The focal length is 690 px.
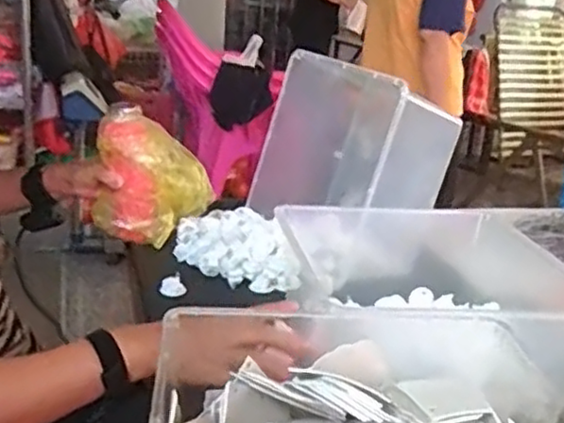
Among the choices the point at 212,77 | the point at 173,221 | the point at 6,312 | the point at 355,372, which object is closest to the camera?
the point at 355,372

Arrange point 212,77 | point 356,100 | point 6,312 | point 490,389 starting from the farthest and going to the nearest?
point 212,77
point 356,100
point 6,312
point 490,389

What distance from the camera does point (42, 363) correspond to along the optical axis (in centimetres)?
64.9

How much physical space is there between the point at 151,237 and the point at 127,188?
82mm

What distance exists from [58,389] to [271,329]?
21.5 cm

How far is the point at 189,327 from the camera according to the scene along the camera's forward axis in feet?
2.185

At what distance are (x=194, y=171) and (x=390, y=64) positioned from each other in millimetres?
1242

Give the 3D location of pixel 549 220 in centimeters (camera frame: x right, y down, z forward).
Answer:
(54.2, 1.8, 137.9)

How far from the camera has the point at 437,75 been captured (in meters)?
2.112

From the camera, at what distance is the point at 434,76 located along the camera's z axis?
211.2 centimetres

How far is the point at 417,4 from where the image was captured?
1.995 m

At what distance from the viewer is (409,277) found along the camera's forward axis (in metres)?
1.030

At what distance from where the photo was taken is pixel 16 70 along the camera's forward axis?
8.730ft

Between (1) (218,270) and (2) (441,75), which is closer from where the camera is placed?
(1) (218,270)

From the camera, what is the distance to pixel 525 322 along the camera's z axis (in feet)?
2.037

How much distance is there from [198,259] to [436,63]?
136.4 centimetres

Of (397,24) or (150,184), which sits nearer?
(150,184)

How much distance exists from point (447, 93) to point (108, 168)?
4.558 ft

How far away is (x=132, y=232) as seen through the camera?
3.425 ft

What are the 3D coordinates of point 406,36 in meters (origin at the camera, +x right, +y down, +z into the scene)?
(0.372, -0.523, 2.042)

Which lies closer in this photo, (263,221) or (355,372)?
(355,372)

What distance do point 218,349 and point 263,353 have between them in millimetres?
66

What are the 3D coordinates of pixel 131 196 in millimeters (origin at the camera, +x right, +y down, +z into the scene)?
(-222, -22, 1022)
